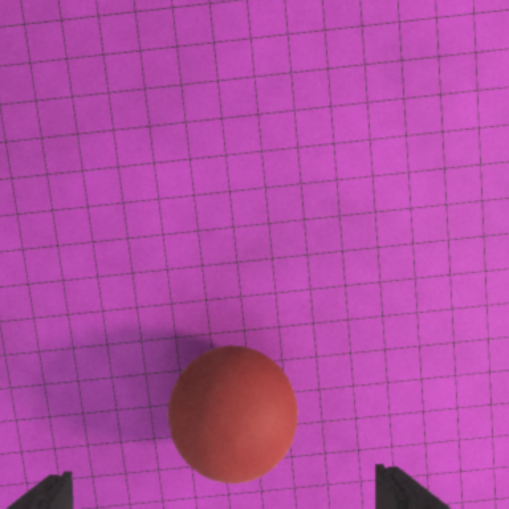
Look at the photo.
In the robot's wrist image, does the tool tip move up or down to aim at the spot at (96, 175)?
(A) up
(B) down
Answer: (A)
How far apart sideways are the gripper tips and the ball seen at (232, 414), and in what direction?
Answer: Right by 0.002 metres.
How big is the gap between the gripper tips and the spot at (485, 439)?
(A) 0.089 metres
(B) 0.130 metres
Answer: (B)
